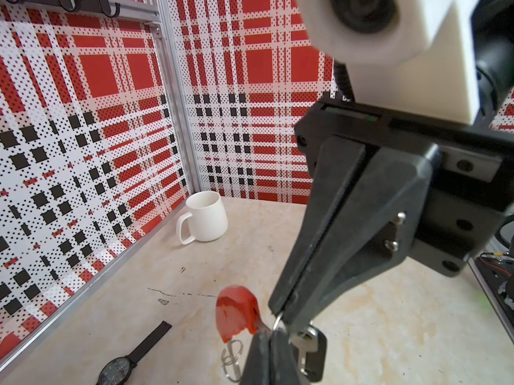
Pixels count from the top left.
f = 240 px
Leaving out the nearer of the white mug and the black wristwatch to the camera, is the black wristwatch the one left?

no

If the white mug stays put and the black wristwatch is nudged so they touch, which way is the black wristwatch nudged, left or right, as the camera sees it?

right

Which of the white mug or the black wristwatch could be slid left, as the camera sees it, without getting any closer to the other?

the black wristwatch

Were the two exactly the same model, which would appear tinier in this gripper's view, the black wristwatch or the white mug?

the white mug

